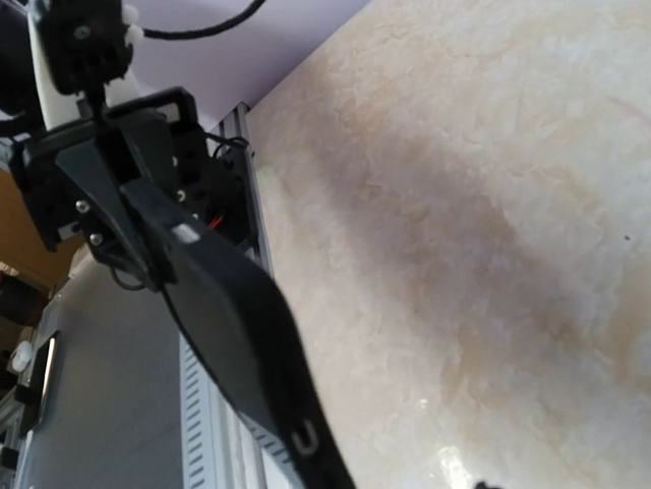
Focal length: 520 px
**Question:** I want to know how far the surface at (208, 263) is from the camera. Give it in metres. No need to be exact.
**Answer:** 0.11 m

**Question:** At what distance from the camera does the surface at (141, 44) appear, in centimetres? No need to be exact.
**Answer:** 67 cm

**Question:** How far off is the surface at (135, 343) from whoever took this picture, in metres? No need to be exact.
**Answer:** 0.57 m

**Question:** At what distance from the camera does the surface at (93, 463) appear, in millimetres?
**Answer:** 504 mm

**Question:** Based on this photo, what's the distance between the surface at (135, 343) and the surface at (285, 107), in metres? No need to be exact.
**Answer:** 0.34 m

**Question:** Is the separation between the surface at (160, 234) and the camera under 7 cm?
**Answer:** No

